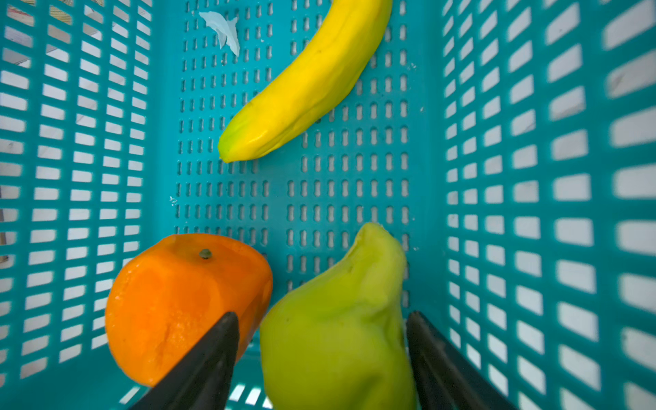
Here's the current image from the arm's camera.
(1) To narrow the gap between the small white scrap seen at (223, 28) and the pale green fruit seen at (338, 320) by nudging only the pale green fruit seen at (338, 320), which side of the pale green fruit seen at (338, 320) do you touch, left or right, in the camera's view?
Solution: right
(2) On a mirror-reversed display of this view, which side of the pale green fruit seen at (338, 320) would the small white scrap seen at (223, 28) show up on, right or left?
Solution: right
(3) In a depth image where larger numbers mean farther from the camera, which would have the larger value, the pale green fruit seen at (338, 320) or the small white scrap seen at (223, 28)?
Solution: the small white scrap
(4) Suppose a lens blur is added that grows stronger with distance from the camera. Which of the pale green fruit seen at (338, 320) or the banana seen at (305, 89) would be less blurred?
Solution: the pale green fruit
